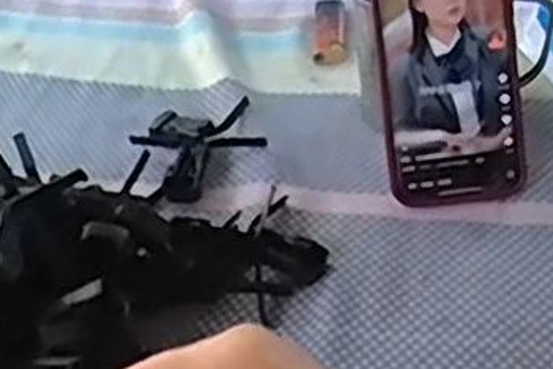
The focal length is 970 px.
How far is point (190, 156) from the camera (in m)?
0.561
